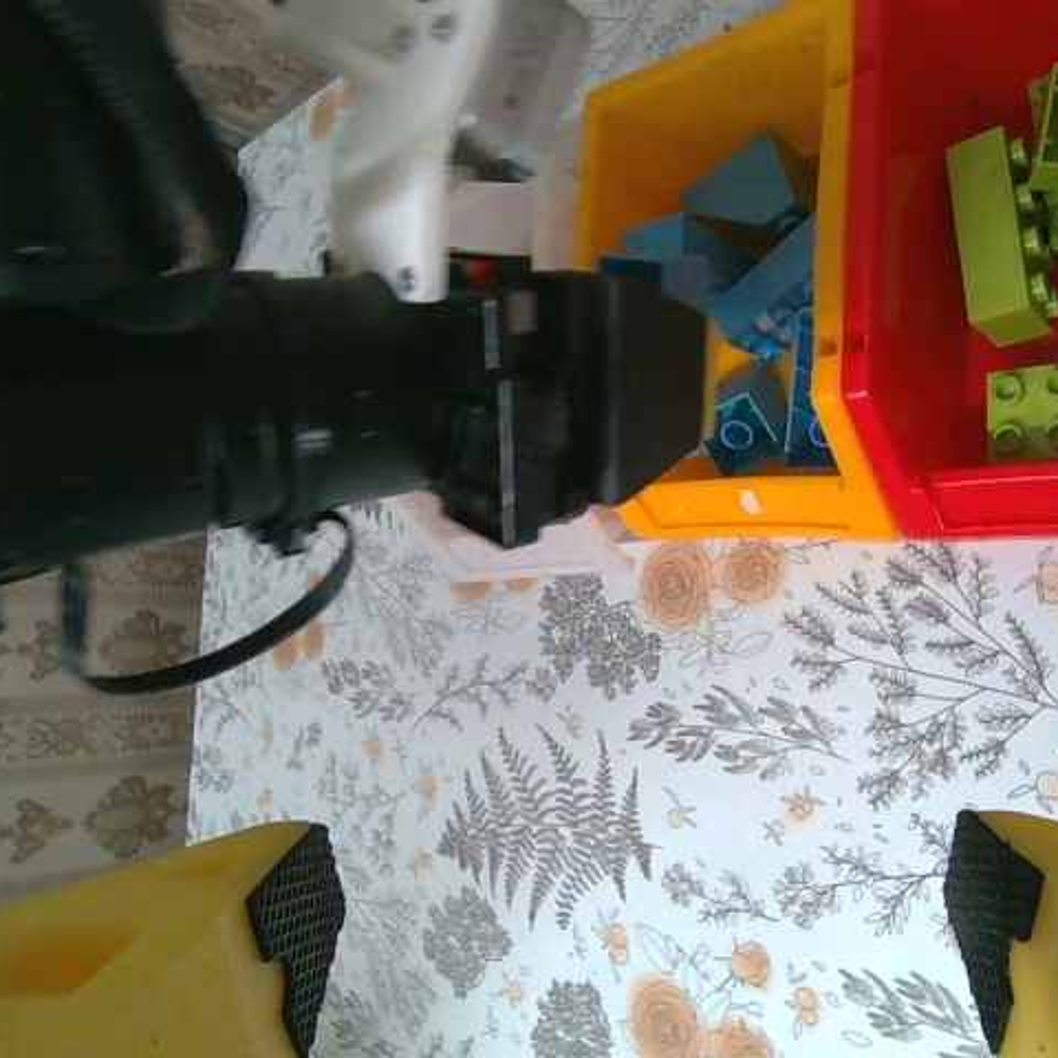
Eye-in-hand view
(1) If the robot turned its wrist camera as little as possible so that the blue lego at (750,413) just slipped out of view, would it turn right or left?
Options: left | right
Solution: left
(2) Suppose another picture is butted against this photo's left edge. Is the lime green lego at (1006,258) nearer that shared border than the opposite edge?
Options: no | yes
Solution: no
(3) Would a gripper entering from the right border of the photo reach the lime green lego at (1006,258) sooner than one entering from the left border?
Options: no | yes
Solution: yes
